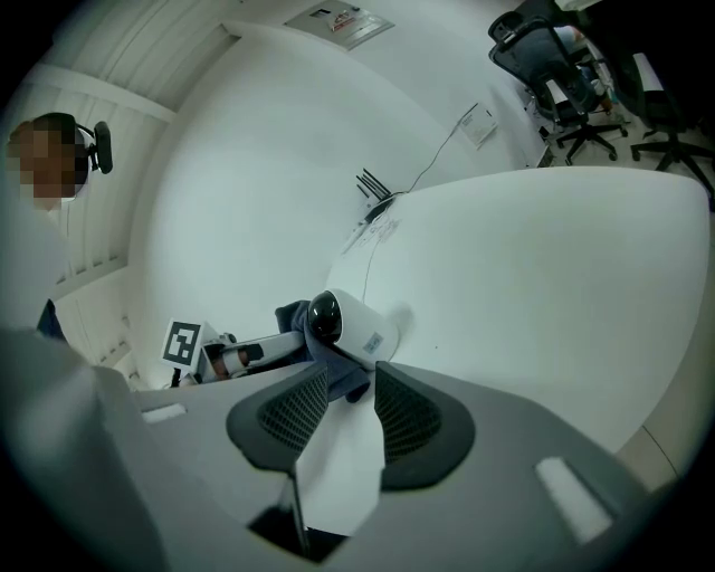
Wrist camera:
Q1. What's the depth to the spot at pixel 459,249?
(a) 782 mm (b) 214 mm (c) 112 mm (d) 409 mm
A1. b

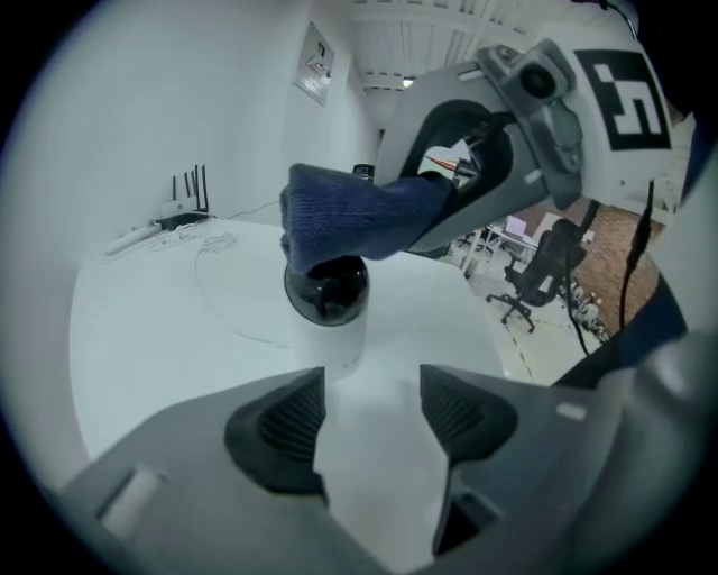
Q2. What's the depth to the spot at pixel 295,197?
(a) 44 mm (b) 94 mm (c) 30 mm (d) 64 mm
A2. d

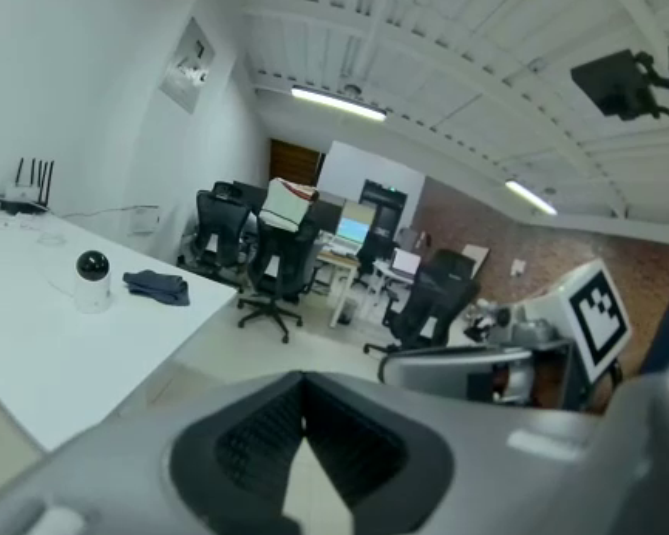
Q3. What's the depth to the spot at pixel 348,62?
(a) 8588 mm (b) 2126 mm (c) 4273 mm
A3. b

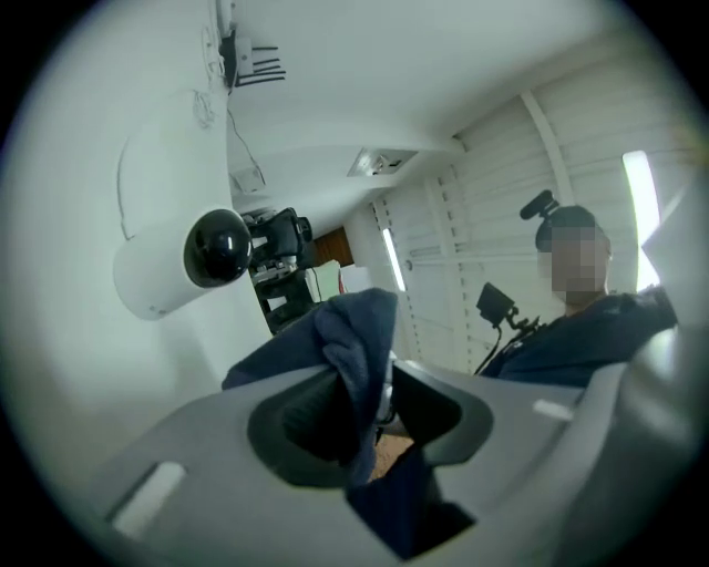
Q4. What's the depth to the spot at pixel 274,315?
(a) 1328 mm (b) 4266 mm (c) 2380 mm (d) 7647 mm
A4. a

